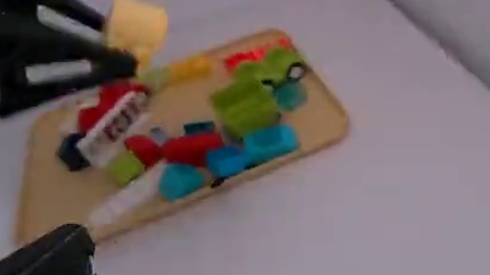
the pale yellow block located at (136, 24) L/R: left
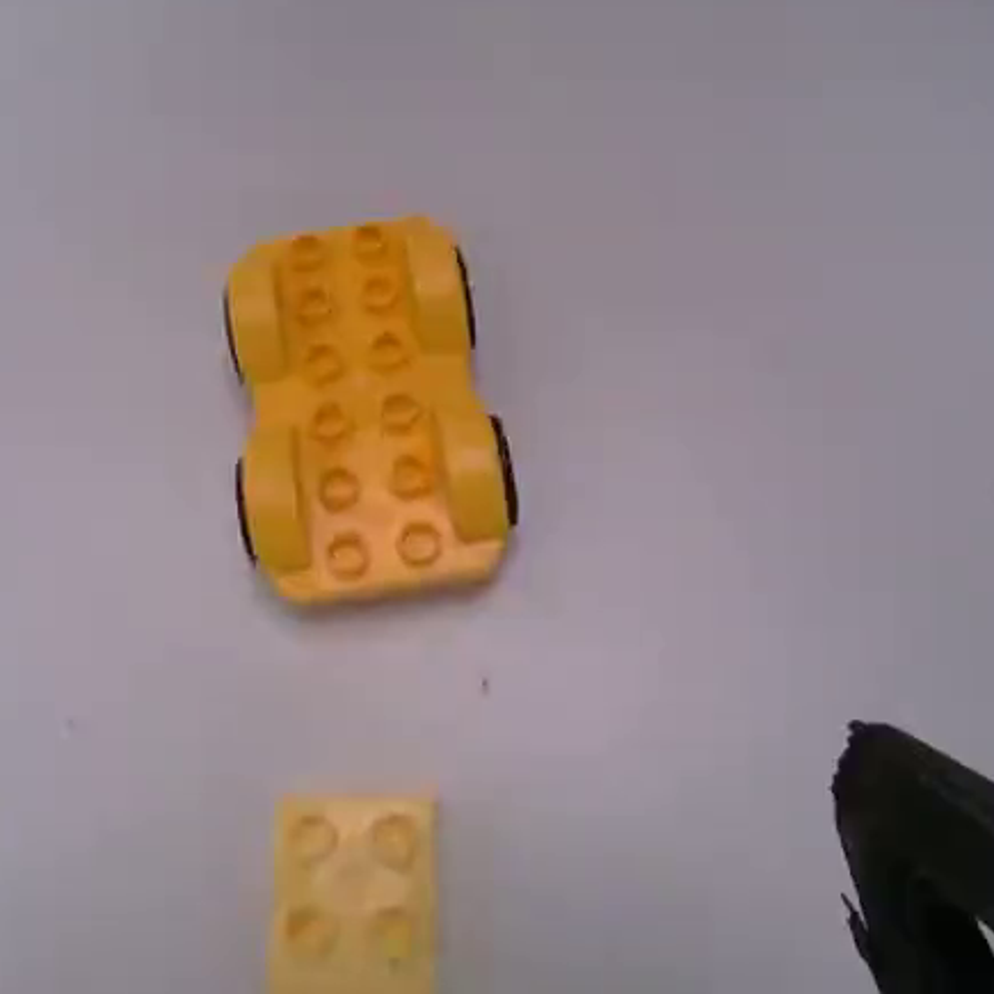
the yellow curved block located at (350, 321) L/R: left
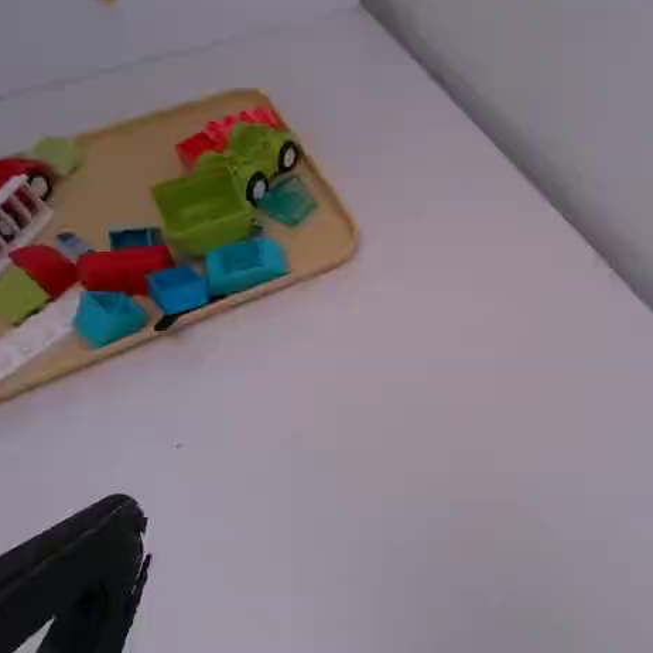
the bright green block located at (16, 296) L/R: left
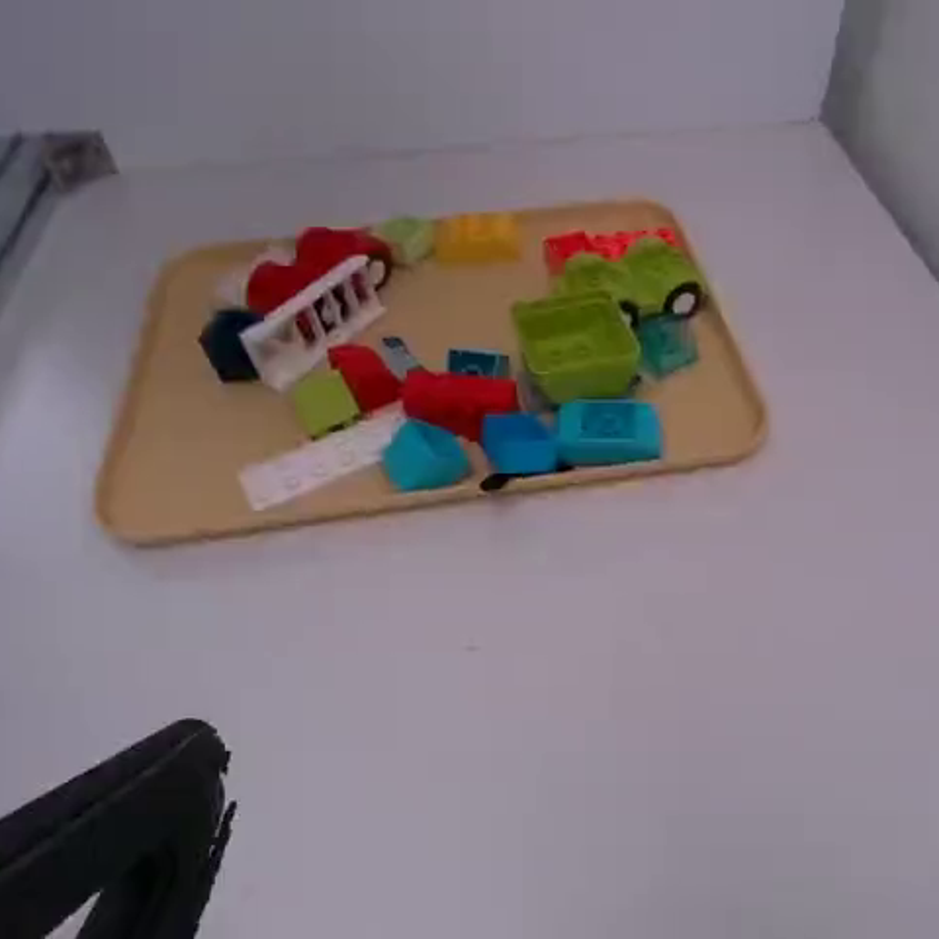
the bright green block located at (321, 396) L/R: left
